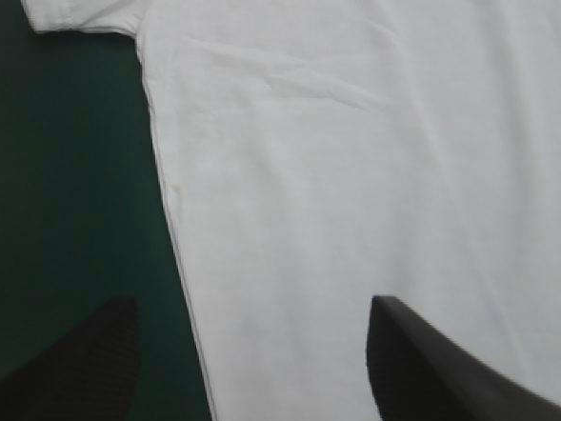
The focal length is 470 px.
Am I to the right of the T-shirt at x=351, y=171, meaning I should slide left?
No
If the hand keeps moving straight where it points, how far until the fingertips are level with the T-shirt at x=351, y=171?
0.16 m
